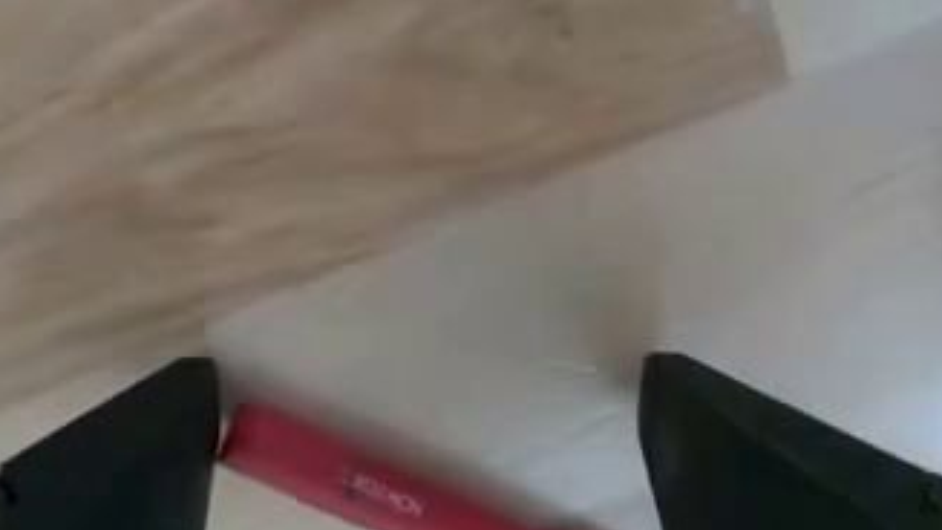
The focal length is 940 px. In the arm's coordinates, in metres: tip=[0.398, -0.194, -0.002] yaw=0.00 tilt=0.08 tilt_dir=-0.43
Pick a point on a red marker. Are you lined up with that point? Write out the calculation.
Red marker: at (286, 453)
Where the gripper would land: (432, 389)
Gap right in the picture ≈ -0.018 m
Gap up in the picture ≈ -0.006 m
Picture right, in the arm's axes = (cos(yaw), sin(yaw)) = (cos(0.00), sin(0.00)) = (1.000, 0.000)
Picture up, in the arm's axes = (-sin(yaw), cos(yaw)) = (0.000, 1.000)
Move = gap right × picture right + gap up × picture up = -0.018 × (1.000, 0.000) + (-0.006) × (0.000, 1.000) = (-0.018, -0.006) m
New position = tip + move = (0.398, -0.194) + (-0.018, -0.006) = (0.380, -0.200) m
Length of the move = √((-0.018)² + (-0.006)²) = 0.019 m
Lined up (within 0.02 m)? 0.019 < 0.02, so yes
